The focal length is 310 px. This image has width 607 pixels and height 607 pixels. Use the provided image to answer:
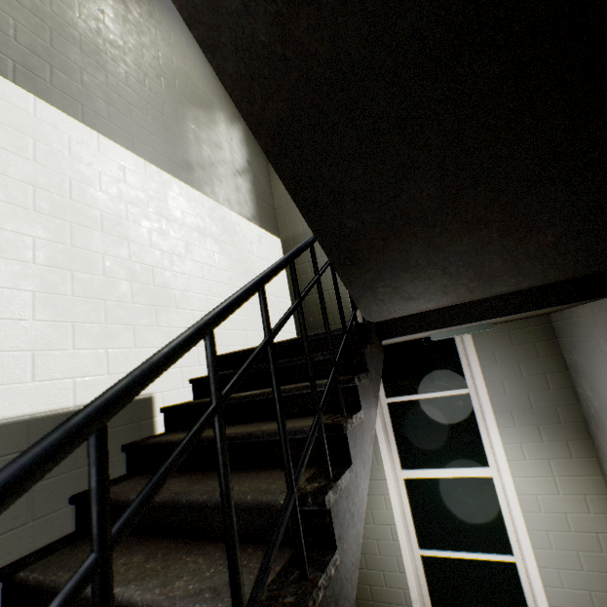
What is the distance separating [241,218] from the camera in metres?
3.98

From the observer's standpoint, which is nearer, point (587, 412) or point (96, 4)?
point (96, 4)

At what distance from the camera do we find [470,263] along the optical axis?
5.74ft

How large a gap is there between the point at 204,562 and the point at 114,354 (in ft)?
4.73

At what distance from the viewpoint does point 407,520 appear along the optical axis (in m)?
3.83

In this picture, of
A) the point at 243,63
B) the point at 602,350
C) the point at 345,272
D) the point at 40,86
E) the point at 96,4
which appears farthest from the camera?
the point at 96,4

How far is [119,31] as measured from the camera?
285 cm

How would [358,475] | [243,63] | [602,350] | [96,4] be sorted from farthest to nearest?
[96,4]
[602,350]
[358,475]
[243,63]

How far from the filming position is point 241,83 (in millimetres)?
1143

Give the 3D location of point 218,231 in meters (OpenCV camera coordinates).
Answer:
(-0.94, -0.81, 3.48)

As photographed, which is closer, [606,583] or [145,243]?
[145,243]

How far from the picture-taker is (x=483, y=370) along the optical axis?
11.5 ft

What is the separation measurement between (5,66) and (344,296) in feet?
12.0

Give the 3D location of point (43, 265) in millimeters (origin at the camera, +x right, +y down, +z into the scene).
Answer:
(-1527, -224, 1843)

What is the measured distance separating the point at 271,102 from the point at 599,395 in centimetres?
332

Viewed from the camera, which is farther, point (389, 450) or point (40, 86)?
point (389, 450)

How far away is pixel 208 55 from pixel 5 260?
154cm

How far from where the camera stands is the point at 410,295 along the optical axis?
200 cm

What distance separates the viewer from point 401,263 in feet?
5.86

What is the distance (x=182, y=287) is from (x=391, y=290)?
1.83 m

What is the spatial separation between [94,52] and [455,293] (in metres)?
3.38

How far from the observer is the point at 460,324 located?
224 cm

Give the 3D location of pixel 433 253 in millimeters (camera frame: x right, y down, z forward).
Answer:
(717, -275, 1713)
